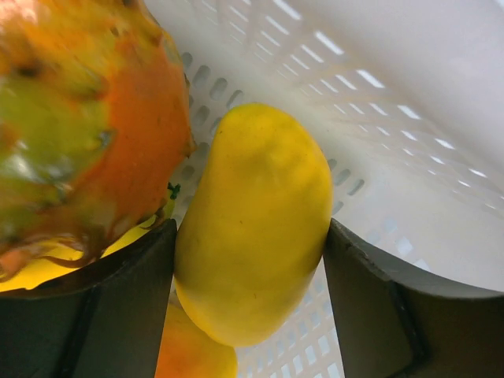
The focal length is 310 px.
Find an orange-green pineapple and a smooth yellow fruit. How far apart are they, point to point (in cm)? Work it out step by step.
Orange-green pineapple: pixel (87, 134), depth ≈ 7.3 cm
Smooth yellow fruit: pixel (252, 228), depth ≈ 11.2 cm
Gap across the image ≈ 4.8 cm
Depth gap = 11.2 - 7.3 = 3.9 cm
Total distance = √(gap across the image² + depth gap²) = √(4.8² + 3.9²) = 6.2 cm
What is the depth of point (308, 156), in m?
0.111
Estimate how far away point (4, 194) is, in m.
0.066
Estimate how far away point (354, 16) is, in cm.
13.6
